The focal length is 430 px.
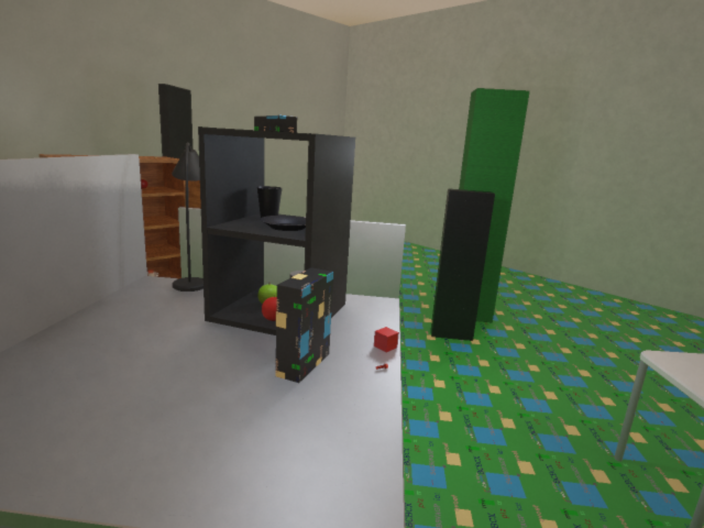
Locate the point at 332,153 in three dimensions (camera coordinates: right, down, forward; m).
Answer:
(-0.050, -0.287, 1.131)

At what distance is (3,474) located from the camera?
0.662 m

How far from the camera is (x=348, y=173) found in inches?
50.12

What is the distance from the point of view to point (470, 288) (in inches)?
101.65

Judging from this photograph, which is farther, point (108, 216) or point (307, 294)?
point (108, 216)

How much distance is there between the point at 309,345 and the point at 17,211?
2.479ft

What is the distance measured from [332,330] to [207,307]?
360 mm

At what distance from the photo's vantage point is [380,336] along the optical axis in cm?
112.8

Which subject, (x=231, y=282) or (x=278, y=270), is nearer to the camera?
(x=231, y=282)

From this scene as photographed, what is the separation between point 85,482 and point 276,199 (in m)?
0.854

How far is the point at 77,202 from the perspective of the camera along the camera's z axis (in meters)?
1.213

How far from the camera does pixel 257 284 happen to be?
4.845ft

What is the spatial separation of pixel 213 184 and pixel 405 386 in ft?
4.611

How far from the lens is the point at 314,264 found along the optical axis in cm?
111.5

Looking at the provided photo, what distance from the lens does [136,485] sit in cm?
65.7

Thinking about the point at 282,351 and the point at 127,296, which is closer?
the point at 282,351

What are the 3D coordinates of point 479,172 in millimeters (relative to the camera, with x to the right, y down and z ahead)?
(793, -573, 2714)

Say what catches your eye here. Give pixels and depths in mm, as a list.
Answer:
- plate (285, 221): 1269 mm
- box (303, 322): 926 mm
- cube (386, 339): 1113 mm
